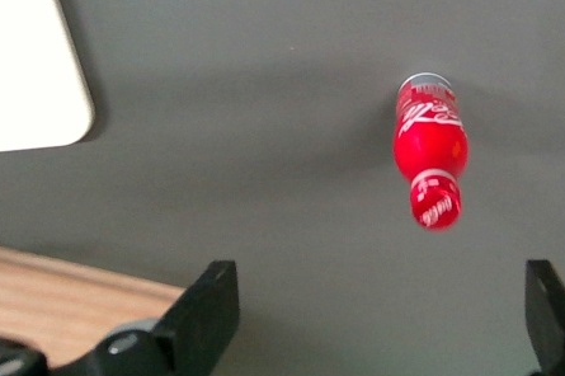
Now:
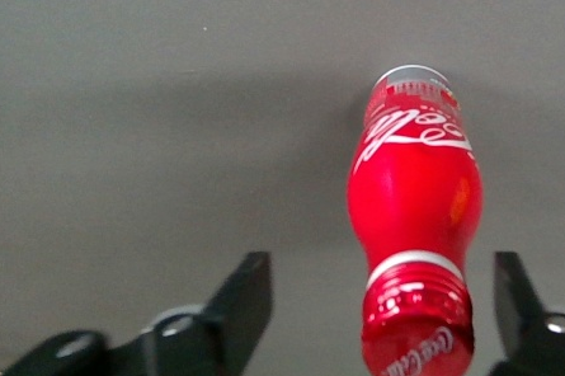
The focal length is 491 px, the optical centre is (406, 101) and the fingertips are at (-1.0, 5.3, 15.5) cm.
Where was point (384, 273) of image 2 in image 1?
[417, 179]
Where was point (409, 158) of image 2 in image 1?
[429, 130]
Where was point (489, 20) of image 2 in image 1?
[475, 44]
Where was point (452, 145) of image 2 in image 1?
[452, 123]
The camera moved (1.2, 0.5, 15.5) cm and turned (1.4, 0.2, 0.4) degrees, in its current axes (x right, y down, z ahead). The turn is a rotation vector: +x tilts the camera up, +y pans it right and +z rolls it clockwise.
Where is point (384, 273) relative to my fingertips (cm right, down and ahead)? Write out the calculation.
Same point in image 1: (417, 179)
Lens distortion: small
Corrected for the turn = (417, 179) rotated by (-1.4, -0.2, -0.4) degrees = (416, 191)
Shift in y = 191 − 273 = -82 px
Pixels from centre = 191 − 101 = 90 px
Depth = (focal length × move down − pixels from centre × move ahead) / shift = (491 × 0.5 − 90 × 15.5) / (-82) = (245.5 − 1395) / (-82) = -1149.5 / (-82) = 14.0 cm
Right of the camera = (x − centre x) × depth / focal length = (384 − 406) × 14.0 / 491 = -0.6 cm
Down from the camera = (y − centre y) × depth / focal length = (273 − 101) × 14.0 / 491 = 4.9 cm
From the fingertips = (right, down, depth) − fingertips = (-0.6, 4.9, 14.0) − (-1.0, 5.3, 15.5) = (0.4, -0.4, -1.5) cm
Between the fingers? yes
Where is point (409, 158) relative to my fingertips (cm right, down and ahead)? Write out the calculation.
Same point in image 1: (429, 130)
Lens distortion: small, but the point shifts too little to triangulate reliably
Estimated depth ≈ 16.7 cm
Right of the camera = (x − centre x) × depth / focal length = (409 − 406) × 16.7 / 491 = 0.1 cm
Down from the camera = (y − centre y) × depth / focal length = (158 − 101) × 16.7 / 491 = 1.9 cm
From the fingertips = (right, down, depth) − fingertips = (0.1, 1.9, 16.7) − (-1.0, 5.3, 15.5) = (1.1, -3.4, 1.2) cm
Between the fingers? no
